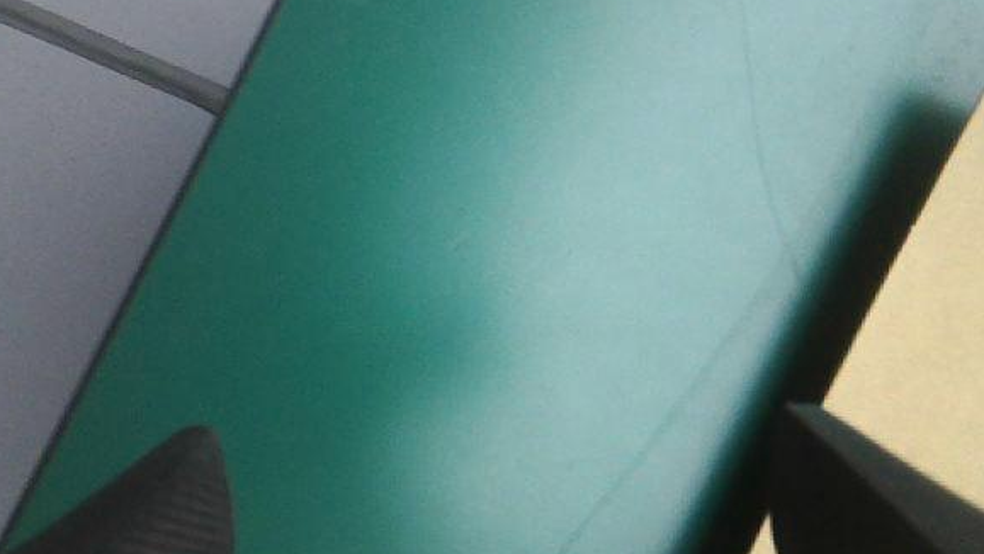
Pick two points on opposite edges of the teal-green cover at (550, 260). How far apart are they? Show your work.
Real span: about 19.4 cm
Opposite edges: (249, 71), (765, 395)
Span in the image = sqrt((765 - 249)^2 + (395 - 71)^2) = 609 px
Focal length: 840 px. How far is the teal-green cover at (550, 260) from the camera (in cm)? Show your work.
Depth = focal length * real span / span in the image = 840 * 19.4 / 609 = 26.8 cm
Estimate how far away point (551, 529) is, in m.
0.267
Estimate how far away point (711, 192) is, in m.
0.275
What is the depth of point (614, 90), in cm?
27.0
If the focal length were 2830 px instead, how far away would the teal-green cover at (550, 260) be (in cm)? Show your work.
Depth = focal length * real span / span in the image = 2830 * 19.4 / 609 = 90.2 cm
